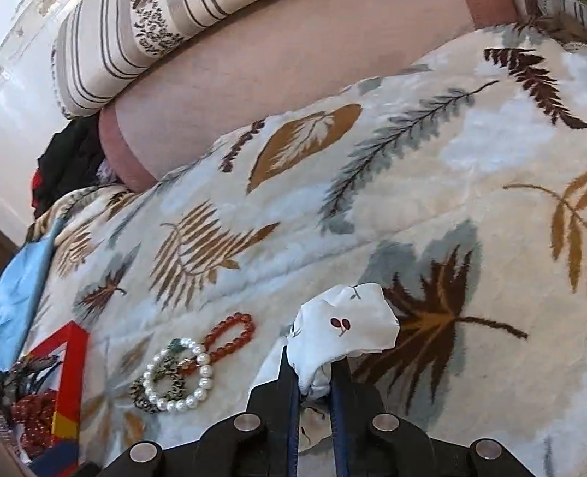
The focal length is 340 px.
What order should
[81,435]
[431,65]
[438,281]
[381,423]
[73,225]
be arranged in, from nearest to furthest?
[381,423], [438,281], [81,435], [431,65], [73,225]

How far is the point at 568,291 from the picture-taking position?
140 millimetres

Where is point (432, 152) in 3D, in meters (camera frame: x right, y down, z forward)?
(0.119, -0.076, 0.266)

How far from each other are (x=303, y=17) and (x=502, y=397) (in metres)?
0.514

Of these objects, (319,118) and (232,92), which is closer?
(319,118)

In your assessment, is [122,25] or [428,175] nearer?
[428,175]

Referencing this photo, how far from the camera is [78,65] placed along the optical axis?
0.454m

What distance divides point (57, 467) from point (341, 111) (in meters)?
0.467

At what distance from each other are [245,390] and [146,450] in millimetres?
157

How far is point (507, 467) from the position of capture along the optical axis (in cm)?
4.7

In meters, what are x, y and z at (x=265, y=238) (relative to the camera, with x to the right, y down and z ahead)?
(-0.025, 0.000, 0.295)

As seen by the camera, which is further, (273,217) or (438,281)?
(273,217)

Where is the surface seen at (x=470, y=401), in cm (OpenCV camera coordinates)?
(8.9, 8.0, 13.7)

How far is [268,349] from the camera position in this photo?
0.220m

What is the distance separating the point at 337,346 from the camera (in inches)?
3.64

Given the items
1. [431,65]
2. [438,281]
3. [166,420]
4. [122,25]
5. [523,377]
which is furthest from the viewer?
[122,25]

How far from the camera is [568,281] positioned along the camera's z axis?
14.3cm

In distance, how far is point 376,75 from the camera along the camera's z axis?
0.461 metres

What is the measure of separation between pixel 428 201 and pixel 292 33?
0.366 m

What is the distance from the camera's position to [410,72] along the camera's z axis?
39.8 cm

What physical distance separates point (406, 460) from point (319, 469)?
0.121 m

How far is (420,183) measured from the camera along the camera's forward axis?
0.250 m

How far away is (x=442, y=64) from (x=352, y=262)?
326 mm
